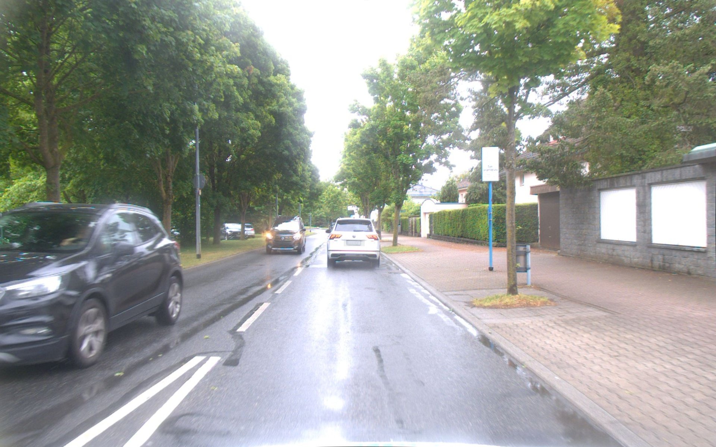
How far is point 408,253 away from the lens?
27.2m

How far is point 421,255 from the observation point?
25066 mm

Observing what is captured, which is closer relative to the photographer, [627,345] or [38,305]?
[38,305]

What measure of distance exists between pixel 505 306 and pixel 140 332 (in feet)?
19.8

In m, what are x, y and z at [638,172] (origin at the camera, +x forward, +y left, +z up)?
(15.46, -7.06, 1.16)

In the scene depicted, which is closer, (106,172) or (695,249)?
(695,249)

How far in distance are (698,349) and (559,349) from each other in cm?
146

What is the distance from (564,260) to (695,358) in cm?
1250

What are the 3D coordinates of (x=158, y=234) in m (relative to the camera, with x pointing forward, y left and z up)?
(8.37, 2.85, -0.20)

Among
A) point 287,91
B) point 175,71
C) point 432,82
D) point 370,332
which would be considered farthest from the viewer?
point 287,91

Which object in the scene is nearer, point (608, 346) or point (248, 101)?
point (608, 346)

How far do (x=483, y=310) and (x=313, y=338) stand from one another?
366 cm

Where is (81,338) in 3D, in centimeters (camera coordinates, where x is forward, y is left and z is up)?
(618, 290, -116)

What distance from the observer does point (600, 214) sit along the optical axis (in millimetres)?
17946

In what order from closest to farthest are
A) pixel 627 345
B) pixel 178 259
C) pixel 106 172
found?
pixel 627 345, pixel 178 259, pixel 106 172

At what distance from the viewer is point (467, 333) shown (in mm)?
8253

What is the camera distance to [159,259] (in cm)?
778

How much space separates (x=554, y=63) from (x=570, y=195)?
411 inches

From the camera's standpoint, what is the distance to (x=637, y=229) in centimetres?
1582

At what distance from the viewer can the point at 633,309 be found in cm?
922

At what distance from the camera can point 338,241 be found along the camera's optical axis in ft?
64.4

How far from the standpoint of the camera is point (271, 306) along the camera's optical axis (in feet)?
34.5

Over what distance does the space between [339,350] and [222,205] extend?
27.7m
